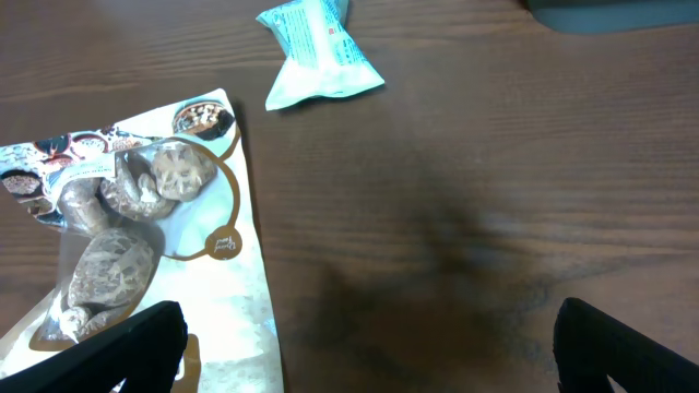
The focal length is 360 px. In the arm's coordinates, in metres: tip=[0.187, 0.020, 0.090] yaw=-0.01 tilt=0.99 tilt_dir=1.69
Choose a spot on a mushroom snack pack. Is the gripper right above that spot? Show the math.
Mushroom snack pack: at (134, 185)
Where the gripper would land: (387, 359)
Offset right in the picture ≈ -0.153 m
Offset up in the picture ≈ 0.098 m
Picture right, in the arm's axes = (cos(yaw), sin(yaw)) = (cos(-0.01), sin(-0.01)) = (1.000, -0.010)
Picture up, in the arm's axes = (-sin(yaw), cos(yaw)) = (0.010, 1.000)
Move = offset right * picture right + offset up * picture up = -0.153 * (1.000, -0.010) + 0.098 * (0.010, 1.000) = (-0.152, 0.100) m
New position = tip + move = (0.187, 0.020) + (-0.152, 0.100) = (0.035, 0.120) m
Length of the move = sqrt((-0.152)^2 + 0.100^2) = 0.182 m
Lined up (within 0.02 m)? 0.182 >= 0.02, so no
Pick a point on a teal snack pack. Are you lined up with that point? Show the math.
Teal snack pack: at (329, 70)
Where the gripper would land: (387, 359)
Offset right in the picture ≈ -0.032 m
Offset up in the picture ≈ 0.188 m
Picture right, in the arm's axes = (cos(yaw), sin(yaw)) = (cos(-0.01), sin(-0.01)) = (1.000, -0.010)
Picture up, in the arm's axes = (-sin(yaw), cos(yaw)) = (0.010, 1.000)
Move = offset right * picture right + offset up * picture up = -0.032 * (1.000, -0.010) + 0.188 * (0.010, 1.000) = (-0.030, 0.188) m
New position = tip + move = (0.187, 0.020) + (-0.030, 0.188) = (0.157, 0.208) m
Length of the move = sqrt((-0.030)^2 + 0.188^2) = 0.190 m
Lined up (within 0.02 m)? 0.190 >= 0.02, so no
